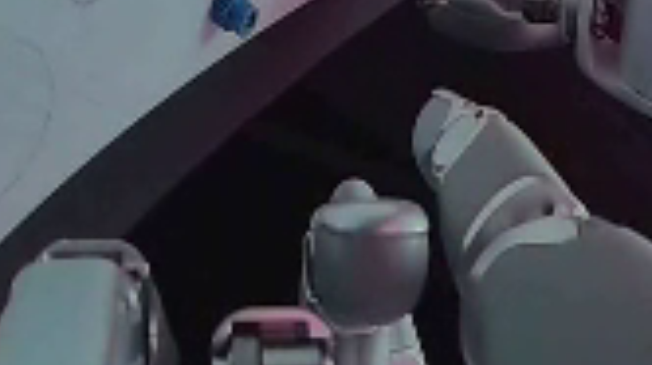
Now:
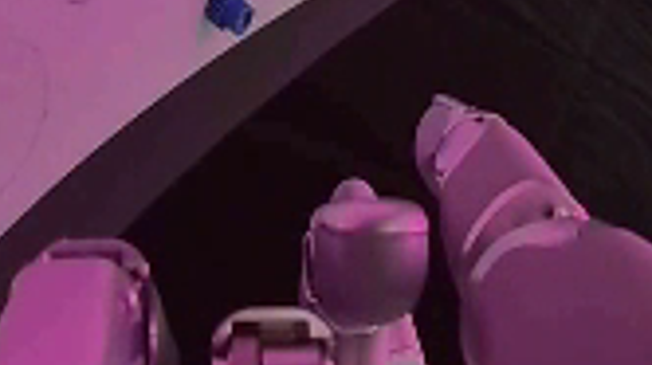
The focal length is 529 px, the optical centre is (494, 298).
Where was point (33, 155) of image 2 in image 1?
[38, 157]
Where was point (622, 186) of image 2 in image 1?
[622, 184]
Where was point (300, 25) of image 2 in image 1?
[304, 27]
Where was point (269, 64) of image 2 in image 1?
[273, 67]
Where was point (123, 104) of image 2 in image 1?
[128, 105]
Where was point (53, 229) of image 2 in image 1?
[54, 230]
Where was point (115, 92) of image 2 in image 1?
[120, 94]
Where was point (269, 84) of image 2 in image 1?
[272, 85]
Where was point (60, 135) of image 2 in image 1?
[65, 137]
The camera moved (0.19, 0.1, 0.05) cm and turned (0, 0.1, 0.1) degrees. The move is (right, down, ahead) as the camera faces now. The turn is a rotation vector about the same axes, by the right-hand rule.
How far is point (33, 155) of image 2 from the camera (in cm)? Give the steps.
In image 1: (38, 157)
Lens distortion: too large to triangulate
Estimated depth ~ 17.5 cm
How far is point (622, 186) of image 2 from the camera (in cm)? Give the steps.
In image 1: (622, 184)
Lens distortion: too large to triangulate
Estimated depth ~ 149.0 cm
